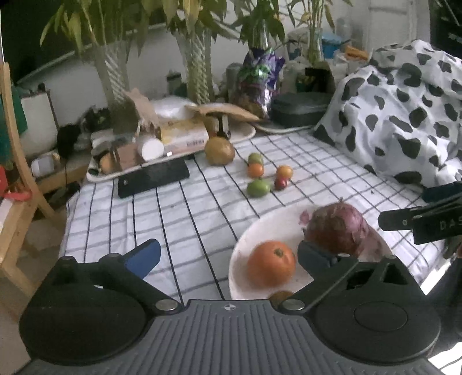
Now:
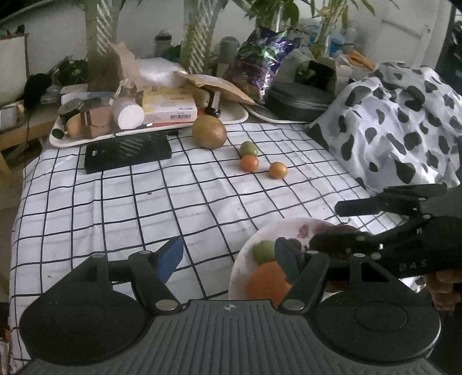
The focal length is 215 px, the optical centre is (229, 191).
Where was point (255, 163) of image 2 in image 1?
[261, 169]
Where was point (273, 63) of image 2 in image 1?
[268, 79]
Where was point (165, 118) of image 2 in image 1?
[182, 146]
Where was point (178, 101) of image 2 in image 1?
[191, 130]
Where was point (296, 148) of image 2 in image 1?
[302, 150]
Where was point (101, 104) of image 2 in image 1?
[126, 143]
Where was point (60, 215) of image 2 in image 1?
[100, 231]
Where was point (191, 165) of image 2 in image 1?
[206, 180]
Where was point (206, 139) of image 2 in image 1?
[216, 157]
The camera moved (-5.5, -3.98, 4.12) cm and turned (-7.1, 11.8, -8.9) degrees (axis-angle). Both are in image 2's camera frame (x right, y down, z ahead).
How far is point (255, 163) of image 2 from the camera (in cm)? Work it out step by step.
Same point in image 1: (261, 169)
Lens distortion: small
Corrected for the turn = (261, 169) rotated by (7.1, -11.8, 8.9) degrees = (222, 144)
Shift in x = 222 - 255 = -33 px
Pixels from centre = 222 - 229 = -7 px
Depth = (focal length * move right - pixels from centre * move ahead) / shift = (215 * (-5.5) - (-7) * 4.12) / (-33) = (-1182.5 - (-28.84)) / (-33) = -1153.66 / (-33) = 35.0 cm
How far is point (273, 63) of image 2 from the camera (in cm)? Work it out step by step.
Same point in image 1: (268, 79)
Lens distortion: too large to triangulate
Depth: about 44.9 cm
